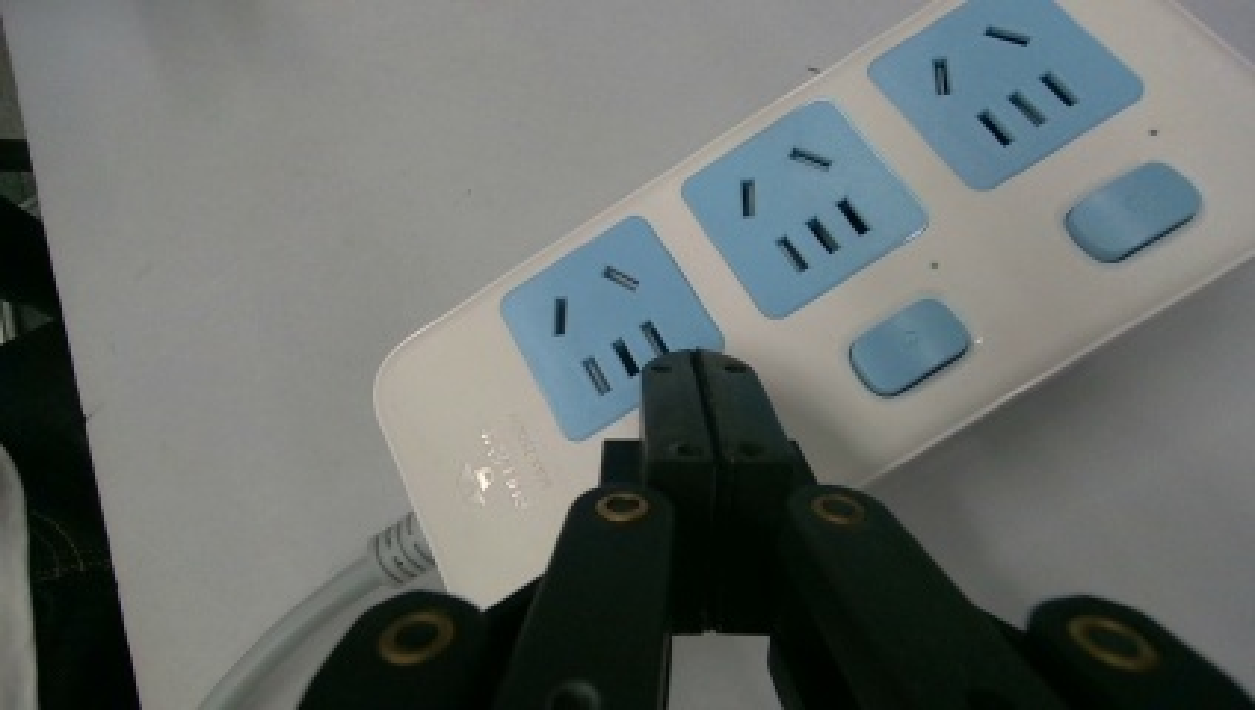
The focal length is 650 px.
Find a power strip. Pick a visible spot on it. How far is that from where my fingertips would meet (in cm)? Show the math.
Where the fingertips would meet: pixel (677, 392), depth ≈ 11.2 cm
Power strip: pixel (960, 211), depth ≈ 11.1 cm
Ahead = object depth − fingertip depth = 11.1 − 11.2 = -0.1 cm
Right of the fingertips ≈ 4.9 cm
Down from the fingertips ≈ -3.1 cm
Total distance = √(ahead² + right² + down²) = √((-0.1)² + 4.9² + (-3.1)²) = 5.8 cm
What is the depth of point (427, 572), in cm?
15.0
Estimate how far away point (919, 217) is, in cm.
11.3
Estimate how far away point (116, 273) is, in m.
0.200
